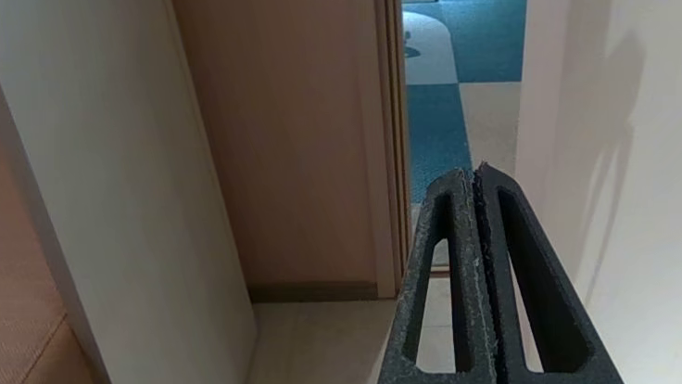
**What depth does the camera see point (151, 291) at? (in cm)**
78.2

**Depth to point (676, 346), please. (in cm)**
77.3

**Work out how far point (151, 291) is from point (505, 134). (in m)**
1.210

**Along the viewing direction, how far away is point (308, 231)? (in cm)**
115.4

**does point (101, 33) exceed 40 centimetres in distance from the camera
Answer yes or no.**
Yes.

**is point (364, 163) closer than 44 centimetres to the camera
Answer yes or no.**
No.

